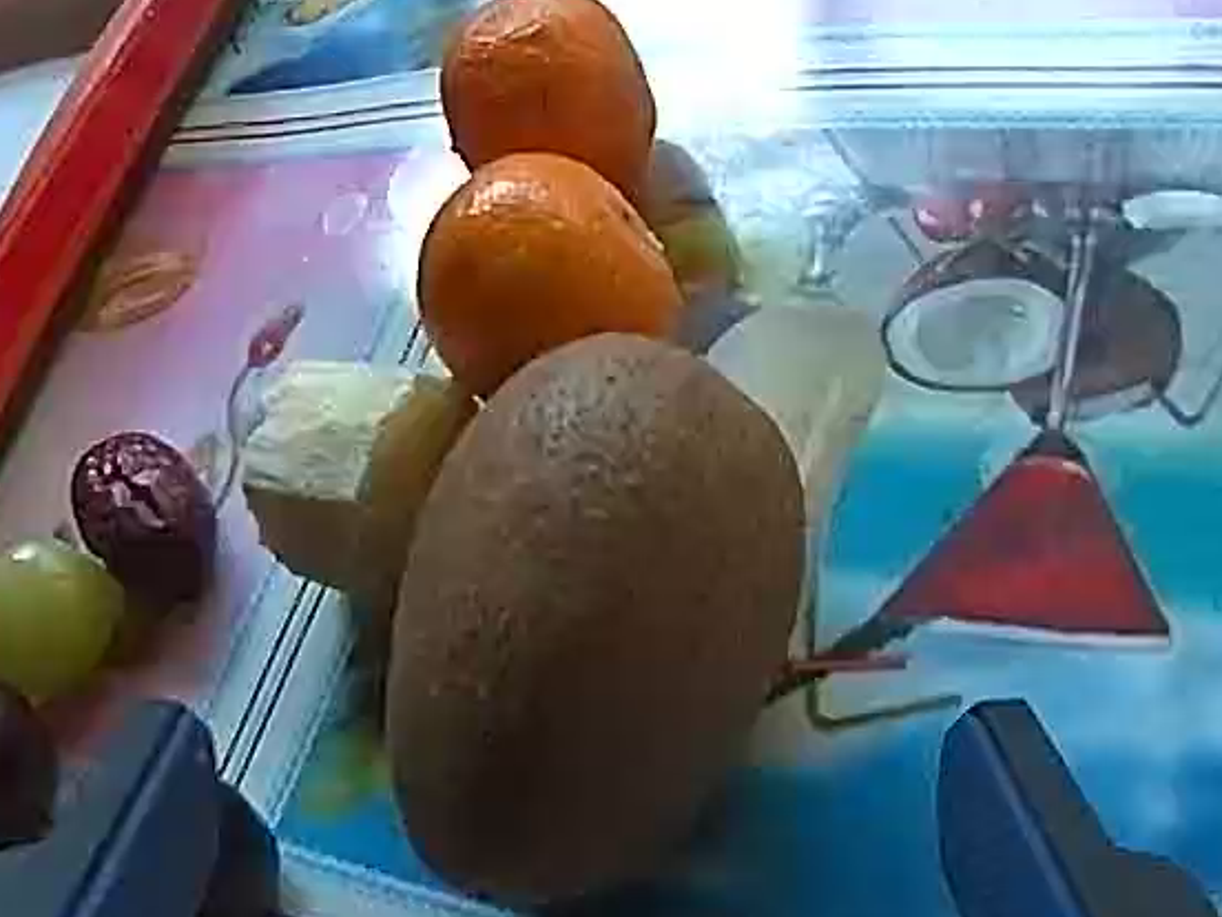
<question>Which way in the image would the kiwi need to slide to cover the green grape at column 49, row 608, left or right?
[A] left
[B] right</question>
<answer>[A]</answer>
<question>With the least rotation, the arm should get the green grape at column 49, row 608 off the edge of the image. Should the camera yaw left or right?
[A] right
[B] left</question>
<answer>[A]</answer>
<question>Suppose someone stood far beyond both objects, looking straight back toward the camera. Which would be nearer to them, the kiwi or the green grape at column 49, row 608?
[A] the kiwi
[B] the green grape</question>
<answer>[B]</answer>
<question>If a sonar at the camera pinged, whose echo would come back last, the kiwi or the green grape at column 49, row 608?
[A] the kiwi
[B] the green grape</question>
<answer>[B]</answer>
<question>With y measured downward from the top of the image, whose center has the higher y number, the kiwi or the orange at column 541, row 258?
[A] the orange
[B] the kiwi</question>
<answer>[B]</answer>
